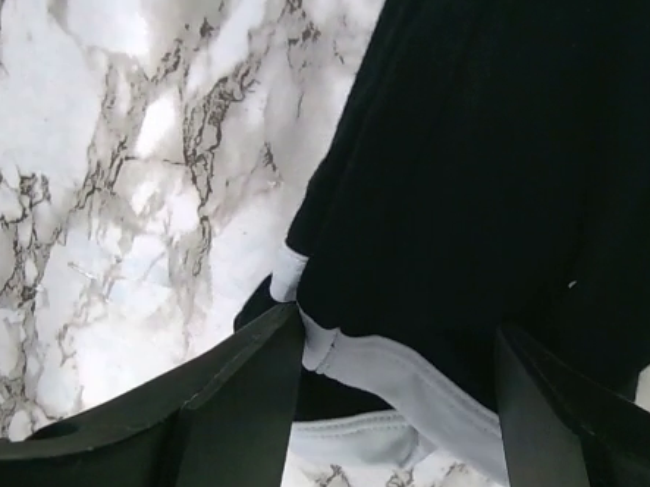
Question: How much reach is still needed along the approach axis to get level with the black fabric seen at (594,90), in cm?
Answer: That'd be 2.9 centimetres.

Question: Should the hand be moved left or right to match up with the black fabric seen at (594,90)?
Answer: I'm going with right.

